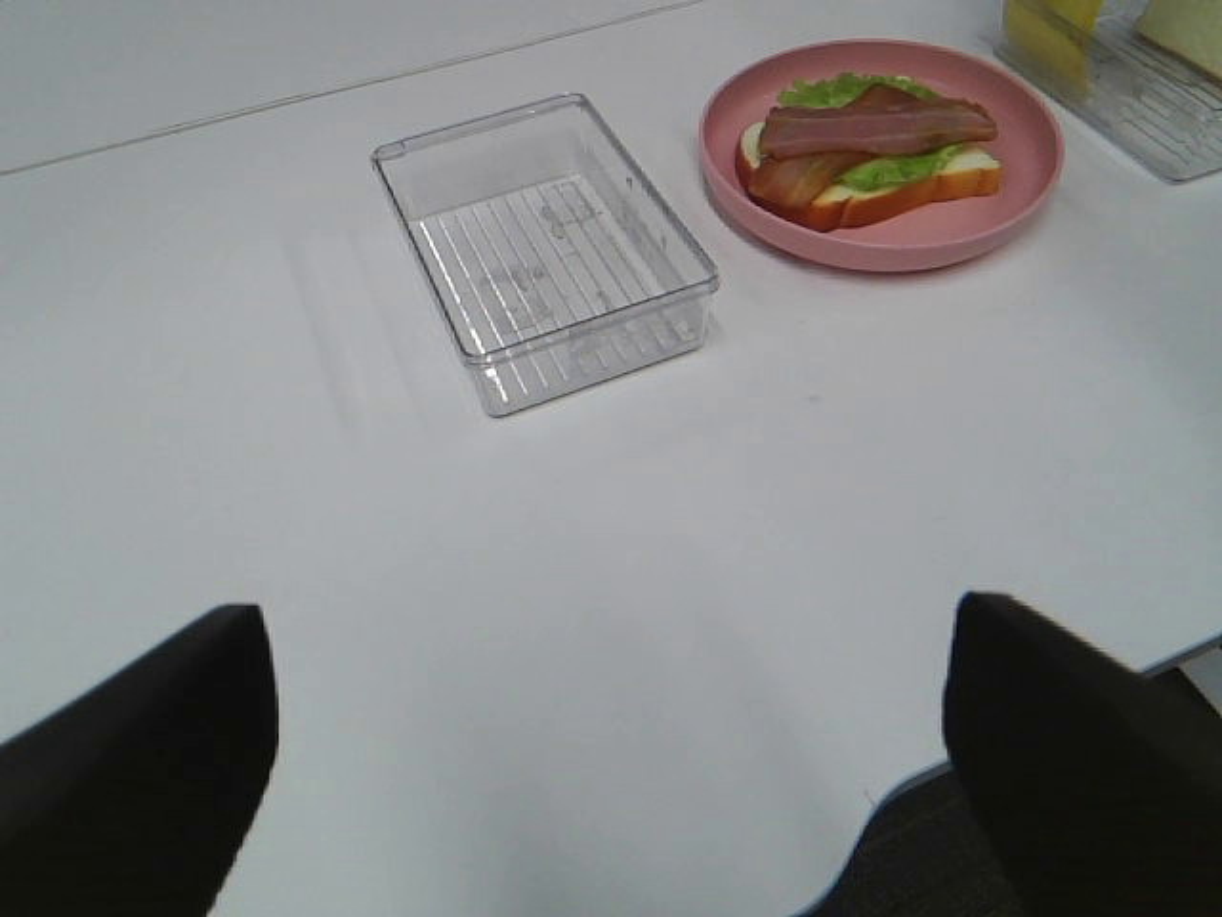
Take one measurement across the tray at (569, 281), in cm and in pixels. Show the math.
True size ~ 13.7 cm
Opposite edges: (434, 294), (657, 194)
Size in the image = sqrt((657 - 434)**2 + (294 - 194)**2) = 244 px
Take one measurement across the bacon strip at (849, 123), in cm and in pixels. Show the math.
True size ~ 13.4 cm
Opposite edges: (763, 126), (991, 119)
Size in the image = sqrt((991 - 763)**2 + (126 - 119)**2) = 228 px
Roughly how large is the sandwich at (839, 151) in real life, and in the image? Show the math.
True size ~ 15.2 cm
Opposite edges: (738, 169), (996, 125)
Size in the image = sqrt((996 - 738)**2 + (169 - 125)**2) = 262 px
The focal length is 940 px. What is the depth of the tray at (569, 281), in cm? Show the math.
Distance = focal length * true size / size in the image = 940 * 13.7 / 244 = 52.8 cm
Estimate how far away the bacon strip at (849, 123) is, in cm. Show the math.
Distance = focal length * true size / size in the image = 940 * 13.4 / 228 = 55.2 cm
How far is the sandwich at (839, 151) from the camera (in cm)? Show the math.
Distance = focal length * true size / size in the image = 940 * 15.2 / 262 = 54.5 cm
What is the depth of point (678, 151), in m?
0.611
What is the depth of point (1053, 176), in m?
0.528
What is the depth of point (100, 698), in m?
0.092
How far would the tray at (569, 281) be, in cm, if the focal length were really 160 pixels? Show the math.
Distance = focal length * true size / size in the image = 160 * 13.7 / 244 = 9.0 cm
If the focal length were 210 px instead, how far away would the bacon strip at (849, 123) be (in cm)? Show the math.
Distance = focal length * true size / size in the image = 210 * 13.4 / 228 = 12.3 cm
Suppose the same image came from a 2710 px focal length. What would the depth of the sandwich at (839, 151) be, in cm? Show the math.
Distance = focal length * true size / size in the image = 2710 * 15.2 / 262 = 157.2 cm
